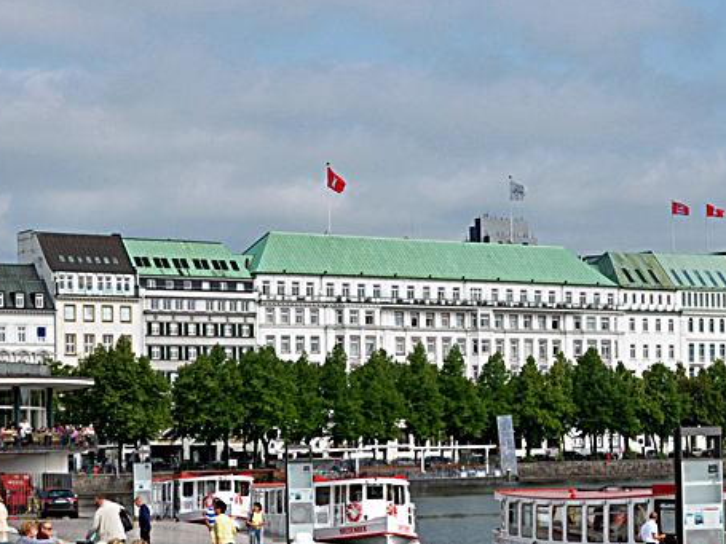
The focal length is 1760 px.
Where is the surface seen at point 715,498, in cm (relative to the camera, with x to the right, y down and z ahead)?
(667, 430, 3291)

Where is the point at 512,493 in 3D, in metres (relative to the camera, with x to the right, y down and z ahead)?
(4.50, 6.66, 52.58)

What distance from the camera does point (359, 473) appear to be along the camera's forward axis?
80145 millimetres

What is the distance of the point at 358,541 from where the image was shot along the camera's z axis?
2499 inches

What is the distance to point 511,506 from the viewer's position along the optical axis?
52.0m

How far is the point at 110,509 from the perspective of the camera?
110ft

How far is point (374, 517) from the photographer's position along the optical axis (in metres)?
63.2

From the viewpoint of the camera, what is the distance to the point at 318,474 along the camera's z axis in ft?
252

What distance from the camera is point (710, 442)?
35.8 m

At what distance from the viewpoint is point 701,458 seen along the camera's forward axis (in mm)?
33568

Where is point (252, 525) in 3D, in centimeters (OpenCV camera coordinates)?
(-325, 756, 5288)

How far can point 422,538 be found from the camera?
79.5 metres
